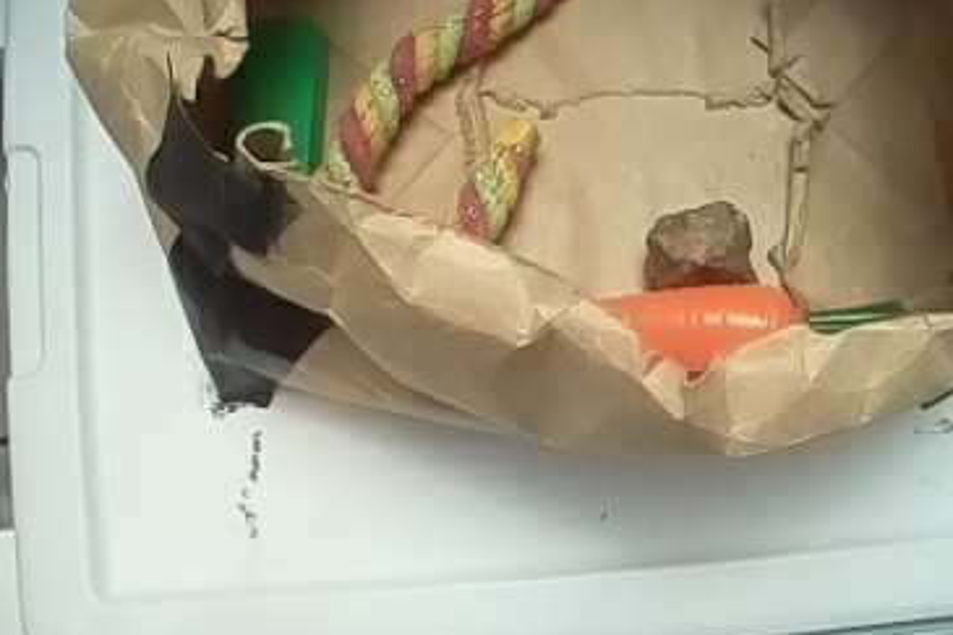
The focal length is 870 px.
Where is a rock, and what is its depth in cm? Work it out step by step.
Position in the image: (698, 244)
Opposite edges: (649, 248), (750, 241)
Size in pixels = sqrt((750 - 649)^2 + (248 - 241)^2) = 101 px
Real size: about 3.3 cm
Depth = focal length * real size / size in pixels = 870 * 3.3 / 101 = 28.4 cm
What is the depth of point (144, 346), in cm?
30.1
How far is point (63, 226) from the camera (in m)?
0.304
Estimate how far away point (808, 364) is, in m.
0.189
